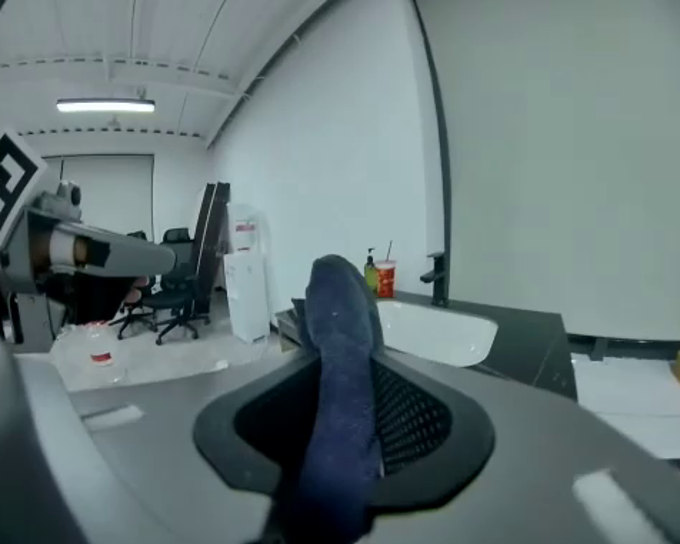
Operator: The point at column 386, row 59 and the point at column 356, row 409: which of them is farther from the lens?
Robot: the point at column 386, row 59
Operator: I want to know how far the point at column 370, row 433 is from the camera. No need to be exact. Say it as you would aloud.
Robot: ninety-four millimetres
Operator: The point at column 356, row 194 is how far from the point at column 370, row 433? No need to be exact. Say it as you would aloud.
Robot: one thousand ninety millimetres
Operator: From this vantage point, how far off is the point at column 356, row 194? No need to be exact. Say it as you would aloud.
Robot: one thousand sixty-eight millimetres
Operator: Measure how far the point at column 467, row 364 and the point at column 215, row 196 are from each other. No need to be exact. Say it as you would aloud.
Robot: two thousand nine hundred thirty-three millimetres
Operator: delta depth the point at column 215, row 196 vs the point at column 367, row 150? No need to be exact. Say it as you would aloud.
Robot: one thousand four hundred twenty-two millimetres
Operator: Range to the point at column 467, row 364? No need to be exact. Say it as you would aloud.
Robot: four hundred twenty-four millimetres
